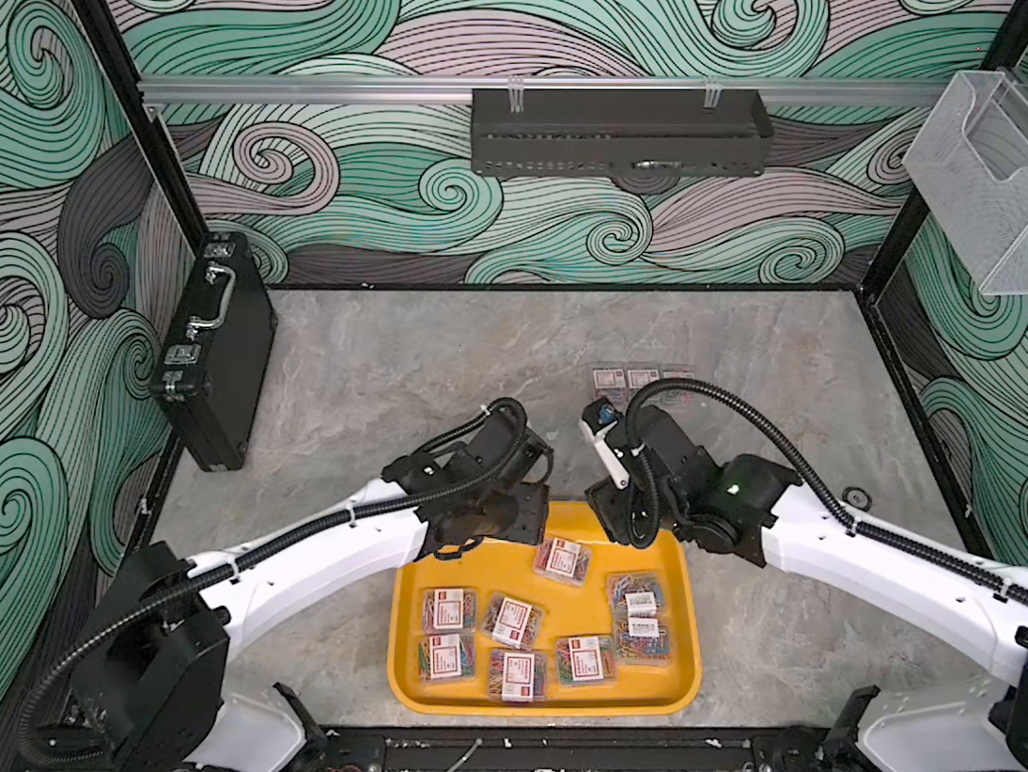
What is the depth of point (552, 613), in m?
0.856
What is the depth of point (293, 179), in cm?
111.0
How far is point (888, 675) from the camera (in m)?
0.818
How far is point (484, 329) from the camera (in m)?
1.179
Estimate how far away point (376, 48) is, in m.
0.948
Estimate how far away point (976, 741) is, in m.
0.512
